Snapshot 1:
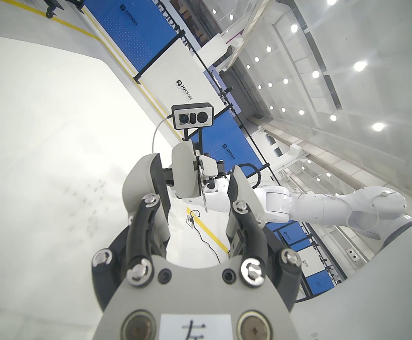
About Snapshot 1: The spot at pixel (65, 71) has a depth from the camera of 35.2 cm.
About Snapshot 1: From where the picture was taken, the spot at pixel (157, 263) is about 6.1 cm away.
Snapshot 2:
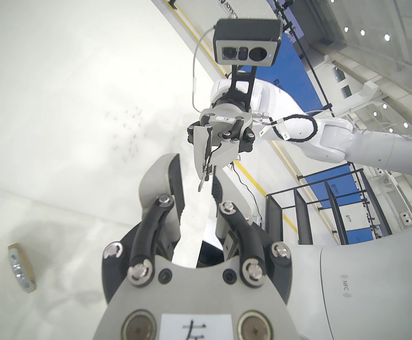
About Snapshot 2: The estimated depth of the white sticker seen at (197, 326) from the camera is 4.8 cm.
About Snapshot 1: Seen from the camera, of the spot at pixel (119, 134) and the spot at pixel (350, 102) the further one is the spot at pixel (350, 102).
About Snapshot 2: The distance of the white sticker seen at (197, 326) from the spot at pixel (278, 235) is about 228.7 cm.
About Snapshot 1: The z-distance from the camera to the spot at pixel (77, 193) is 24.4 cm.
